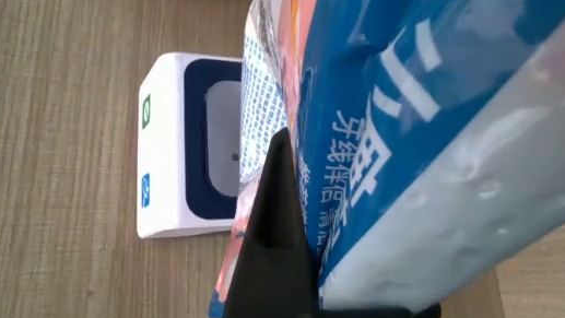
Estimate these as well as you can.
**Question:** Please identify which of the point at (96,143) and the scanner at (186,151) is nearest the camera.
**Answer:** Going with the scanner at (186,151).

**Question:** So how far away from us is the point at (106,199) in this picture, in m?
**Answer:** The depth is 0.211m.

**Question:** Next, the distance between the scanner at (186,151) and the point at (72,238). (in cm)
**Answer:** Looks like 8.8cm.

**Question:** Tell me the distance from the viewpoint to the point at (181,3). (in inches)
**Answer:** About 10.5in from the camera.

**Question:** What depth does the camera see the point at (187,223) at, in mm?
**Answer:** 173mm, roughly.

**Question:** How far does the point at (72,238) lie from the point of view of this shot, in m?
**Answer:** The depth is 0.198m.

